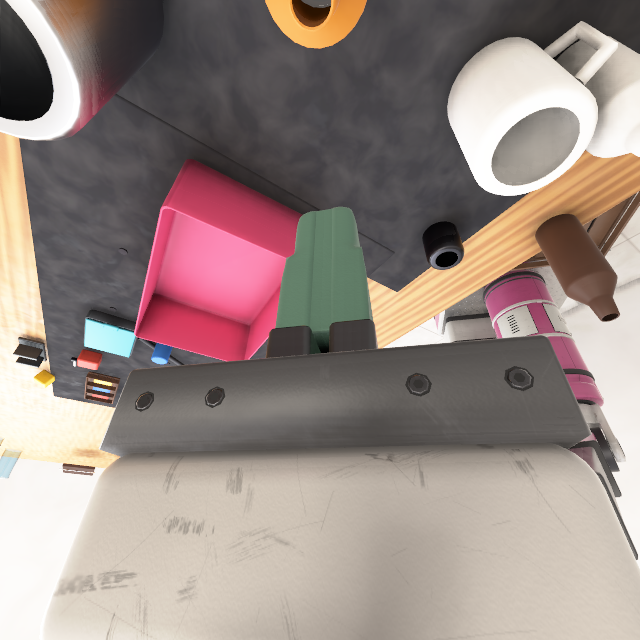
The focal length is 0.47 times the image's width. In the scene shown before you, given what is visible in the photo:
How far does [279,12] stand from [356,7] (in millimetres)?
49

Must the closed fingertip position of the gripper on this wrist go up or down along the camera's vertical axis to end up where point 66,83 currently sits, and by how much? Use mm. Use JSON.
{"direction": "up", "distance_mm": 130}

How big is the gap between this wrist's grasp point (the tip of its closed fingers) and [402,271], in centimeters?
50.3

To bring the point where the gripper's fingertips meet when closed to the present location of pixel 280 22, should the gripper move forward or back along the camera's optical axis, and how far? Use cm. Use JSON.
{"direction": "forward", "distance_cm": 8.2}

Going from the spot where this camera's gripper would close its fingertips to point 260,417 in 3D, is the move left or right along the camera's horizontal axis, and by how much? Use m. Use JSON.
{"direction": "left", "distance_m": 0.018}

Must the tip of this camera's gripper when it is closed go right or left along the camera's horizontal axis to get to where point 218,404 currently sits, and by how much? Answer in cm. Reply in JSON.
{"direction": "left", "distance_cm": 2.8}

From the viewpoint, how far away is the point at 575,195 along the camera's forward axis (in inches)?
18.61

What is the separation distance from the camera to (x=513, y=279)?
4.068 ft

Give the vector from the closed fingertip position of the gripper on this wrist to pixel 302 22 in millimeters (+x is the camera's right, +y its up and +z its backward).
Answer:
(-15, 134, -46)

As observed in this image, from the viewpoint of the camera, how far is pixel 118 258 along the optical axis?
23.37 inches

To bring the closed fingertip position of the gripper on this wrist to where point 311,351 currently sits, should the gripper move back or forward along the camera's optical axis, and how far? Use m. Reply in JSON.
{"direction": "back", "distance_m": 0.047}

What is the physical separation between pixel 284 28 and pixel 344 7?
0.04 m

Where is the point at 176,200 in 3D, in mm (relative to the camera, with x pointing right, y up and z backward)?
(-171, 142, -380)

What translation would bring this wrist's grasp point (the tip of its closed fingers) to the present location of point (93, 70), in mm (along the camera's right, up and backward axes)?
(-163, 145, -94)

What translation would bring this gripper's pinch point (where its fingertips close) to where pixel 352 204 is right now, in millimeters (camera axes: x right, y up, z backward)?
(44, 148, -361)

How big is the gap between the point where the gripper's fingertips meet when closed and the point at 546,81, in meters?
0.27

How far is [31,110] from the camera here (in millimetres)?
267

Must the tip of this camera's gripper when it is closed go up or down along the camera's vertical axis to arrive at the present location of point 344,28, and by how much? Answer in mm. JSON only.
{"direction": "up", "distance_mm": 164}

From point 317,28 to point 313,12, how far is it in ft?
0.49

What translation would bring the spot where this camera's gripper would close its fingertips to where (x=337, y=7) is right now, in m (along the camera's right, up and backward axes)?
(0.005, 0.155, -0.059)
